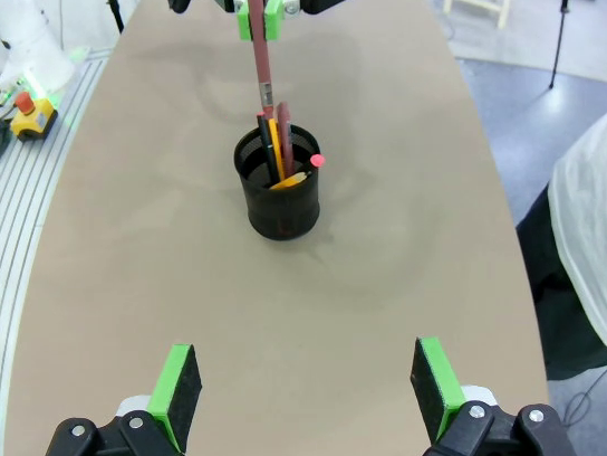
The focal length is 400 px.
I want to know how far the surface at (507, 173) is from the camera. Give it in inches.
65.5 in
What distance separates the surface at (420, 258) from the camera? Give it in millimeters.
432 mm
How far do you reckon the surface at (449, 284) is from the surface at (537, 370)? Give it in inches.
5.5 in
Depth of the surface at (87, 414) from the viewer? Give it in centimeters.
35.0 cm
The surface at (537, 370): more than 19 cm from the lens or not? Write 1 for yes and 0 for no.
1
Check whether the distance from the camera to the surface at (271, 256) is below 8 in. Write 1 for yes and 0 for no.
0
